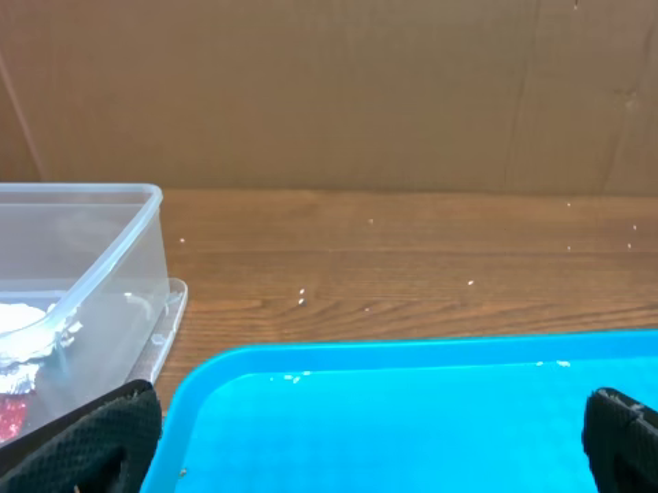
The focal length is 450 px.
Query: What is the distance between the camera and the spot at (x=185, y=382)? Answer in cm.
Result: 30 cm from the camera.
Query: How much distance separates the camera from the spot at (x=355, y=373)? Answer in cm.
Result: The spot at (x=355, y=373) sits about 32 cm away.
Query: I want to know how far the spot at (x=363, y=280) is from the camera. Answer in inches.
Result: The camera is 17 in from the spot at (x=363, y=280).
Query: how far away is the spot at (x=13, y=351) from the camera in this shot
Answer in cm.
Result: Roughly 21 cm.
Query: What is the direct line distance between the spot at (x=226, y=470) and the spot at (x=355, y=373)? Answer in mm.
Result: It's about 106 mm.
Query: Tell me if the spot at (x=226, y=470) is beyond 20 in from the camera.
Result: nope
